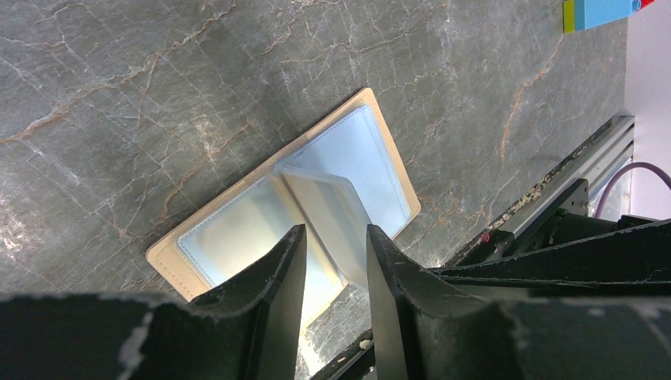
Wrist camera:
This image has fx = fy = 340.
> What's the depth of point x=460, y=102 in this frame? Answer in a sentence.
The camera is separated from point x=460, y=102 by 28.1 cm.
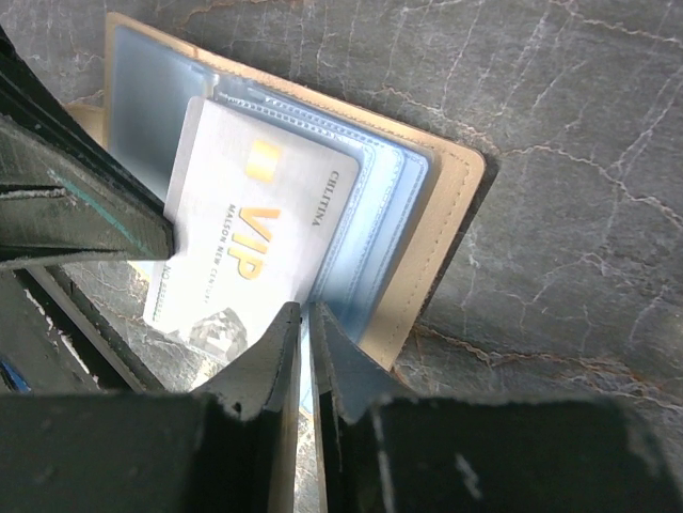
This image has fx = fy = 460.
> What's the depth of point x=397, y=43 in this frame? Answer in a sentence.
The camera is separated from point x=397, y=43 by 13.8 cm.
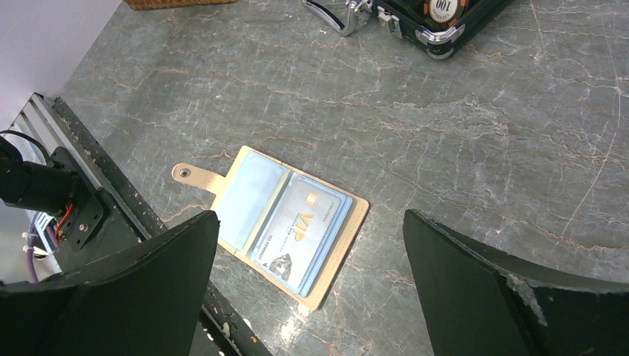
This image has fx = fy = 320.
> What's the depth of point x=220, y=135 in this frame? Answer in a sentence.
The camera is separated from point x=220, y=135 by 37.8 cm.
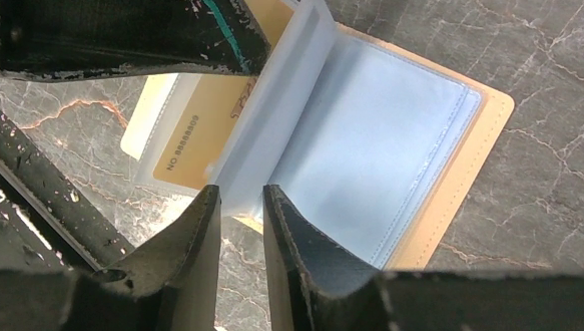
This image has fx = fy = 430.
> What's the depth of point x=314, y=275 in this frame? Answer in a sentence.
The camera is separated from point x=314, y=275 by 7.5 cm.
